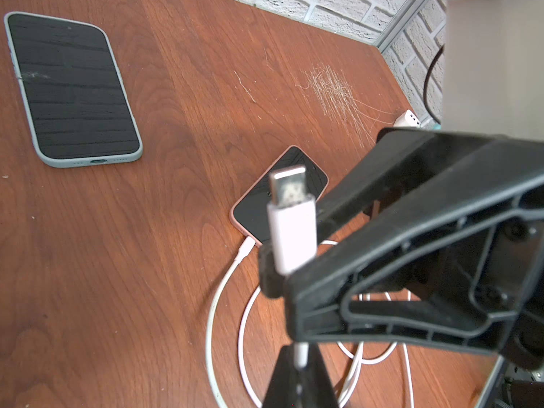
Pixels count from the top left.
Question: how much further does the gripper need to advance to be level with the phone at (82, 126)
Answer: Around 16.3 cm forward.

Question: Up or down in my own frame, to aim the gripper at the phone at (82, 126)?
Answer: You'd move up.

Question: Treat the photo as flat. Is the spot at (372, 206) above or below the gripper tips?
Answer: The spot at (372, 206) appears above the gripper tips in the photo.

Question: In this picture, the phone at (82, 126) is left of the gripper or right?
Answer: Left.

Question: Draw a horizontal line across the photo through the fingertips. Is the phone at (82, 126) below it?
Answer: No.

